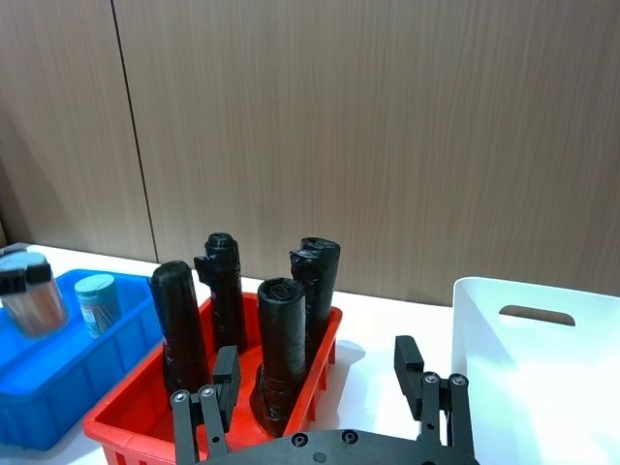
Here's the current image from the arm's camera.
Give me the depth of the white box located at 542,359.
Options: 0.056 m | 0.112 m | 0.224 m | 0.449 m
0.449 m
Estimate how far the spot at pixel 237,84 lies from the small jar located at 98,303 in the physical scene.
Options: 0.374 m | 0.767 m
0.374 m
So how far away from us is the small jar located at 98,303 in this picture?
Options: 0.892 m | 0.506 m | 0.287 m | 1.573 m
0.506 m
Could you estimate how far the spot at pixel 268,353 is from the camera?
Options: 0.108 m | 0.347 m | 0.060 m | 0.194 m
0.347 m
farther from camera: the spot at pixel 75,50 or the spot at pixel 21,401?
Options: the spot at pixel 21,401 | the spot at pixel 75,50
the spot at pixel 75,50
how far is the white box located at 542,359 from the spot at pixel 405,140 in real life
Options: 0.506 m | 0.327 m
0.327 m
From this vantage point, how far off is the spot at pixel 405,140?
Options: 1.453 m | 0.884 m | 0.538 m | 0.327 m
0.538 m
